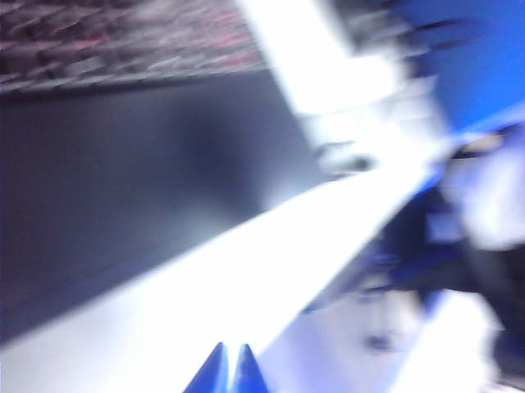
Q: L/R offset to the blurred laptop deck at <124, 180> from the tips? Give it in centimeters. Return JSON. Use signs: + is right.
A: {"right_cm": -5.7}
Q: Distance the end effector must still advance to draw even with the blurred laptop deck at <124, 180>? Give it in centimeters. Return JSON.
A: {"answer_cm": 8.6}
